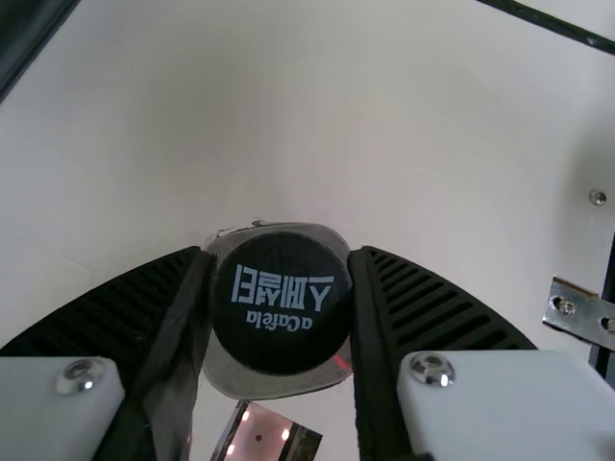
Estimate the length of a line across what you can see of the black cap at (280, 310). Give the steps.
Real span: about 3.8 cm
Opposite edges: (280, 231), (280, 374)
Span in the image = 374 - 231 = 143 px
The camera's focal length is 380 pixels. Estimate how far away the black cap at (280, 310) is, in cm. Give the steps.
Distance = focal length * real span / span in the image = 380 * 3.8 / 143 = 10.1 cm
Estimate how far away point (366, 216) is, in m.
0.28
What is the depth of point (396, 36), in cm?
31.4
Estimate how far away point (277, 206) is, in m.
0.27
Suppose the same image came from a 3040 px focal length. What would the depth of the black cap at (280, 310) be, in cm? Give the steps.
Distance = focal length * real span / span in the image = 3040 * 3.8 / 143 = 80.8 cm
